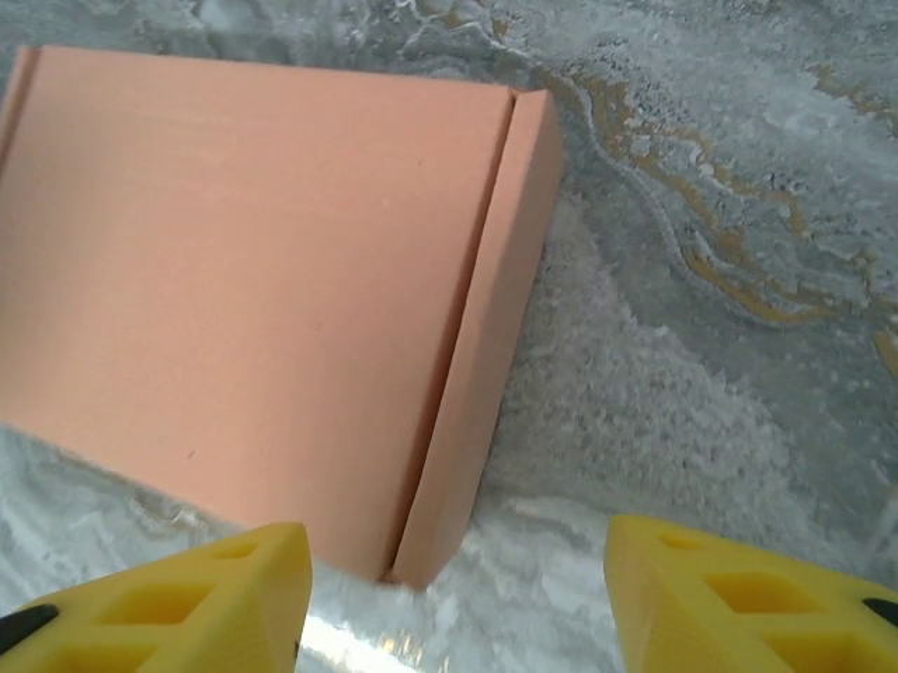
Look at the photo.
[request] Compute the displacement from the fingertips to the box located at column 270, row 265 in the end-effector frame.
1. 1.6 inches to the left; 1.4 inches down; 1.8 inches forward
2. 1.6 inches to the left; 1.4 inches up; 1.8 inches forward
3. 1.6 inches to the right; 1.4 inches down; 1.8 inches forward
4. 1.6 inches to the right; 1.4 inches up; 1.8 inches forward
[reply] 2.
